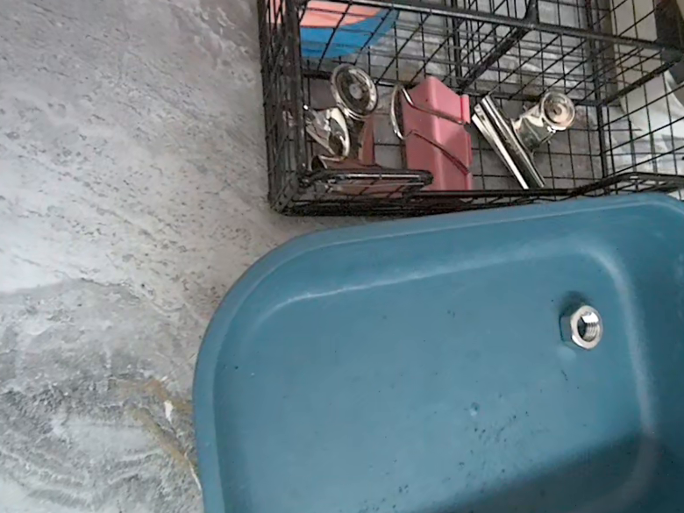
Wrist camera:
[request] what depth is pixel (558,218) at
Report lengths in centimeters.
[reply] Approximately 23.6 cm
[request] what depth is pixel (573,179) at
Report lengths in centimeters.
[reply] Approximately 30.4 cm
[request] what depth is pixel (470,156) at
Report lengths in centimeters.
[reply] Approximately 27.7 cm
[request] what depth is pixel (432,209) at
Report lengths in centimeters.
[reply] Approximately 27.9 cm
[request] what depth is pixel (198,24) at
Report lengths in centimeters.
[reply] Approximately 26.6 cm
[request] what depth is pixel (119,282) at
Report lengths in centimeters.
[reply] Approximately 25.0 cm
